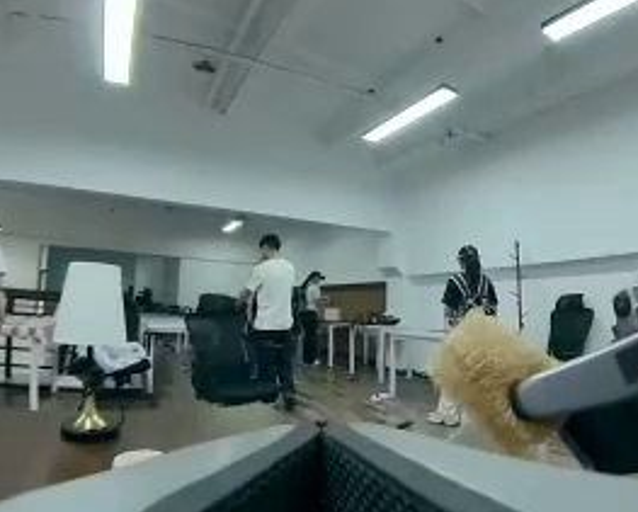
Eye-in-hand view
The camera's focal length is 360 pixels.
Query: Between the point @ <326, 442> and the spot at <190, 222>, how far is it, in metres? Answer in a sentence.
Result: The 3D distance between the spot at <190, 222> and the point @ <326, 442> comes to 5.77 metres.
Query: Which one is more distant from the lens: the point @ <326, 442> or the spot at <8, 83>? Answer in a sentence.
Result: Given the point @ <326, 442> and the spot at <8, 83>, the farther one from the lens is the spot at <8, 83>.
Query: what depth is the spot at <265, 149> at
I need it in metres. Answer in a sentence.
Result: The depth of the spot at <265, 149> is 4.68 metres.
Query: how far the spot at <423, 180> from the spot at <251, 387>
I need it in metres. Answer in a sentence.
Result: The Euclidean distance from the spot at <423, 180> to the spot at <251, 387> measures 3.86 metres.
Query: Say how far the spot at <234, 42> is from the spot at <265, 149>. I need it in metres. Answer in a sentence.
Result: Taking depth into account, the spot at <234, 42> and the spot at <265, 149> are 1.63 metres apart.
